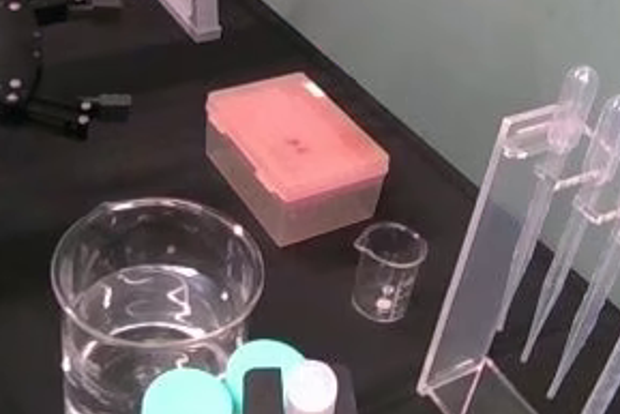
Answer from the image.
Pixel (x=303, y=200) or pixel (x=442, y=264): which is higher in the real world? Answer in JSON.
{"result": "pixel (x=303, y=200)"}
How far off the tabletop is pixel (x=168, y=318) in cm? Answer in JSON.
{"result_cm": 6.8}
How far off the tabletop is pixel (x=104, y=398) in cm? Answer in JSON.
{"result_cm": 7.6}
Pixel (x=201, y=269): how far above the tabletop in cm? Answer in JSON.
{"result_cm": 8.9}
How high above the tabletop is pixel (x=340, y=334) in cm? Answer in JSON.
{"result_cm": 0.0}
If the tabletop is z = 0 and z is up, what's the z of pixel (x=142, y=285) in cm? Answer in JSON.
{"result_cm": 8.1}
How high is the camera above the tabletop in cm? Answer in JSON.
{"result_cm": 39.7}
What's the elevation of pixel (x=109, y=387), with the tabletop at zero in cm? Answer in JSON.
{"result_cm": 8.5}
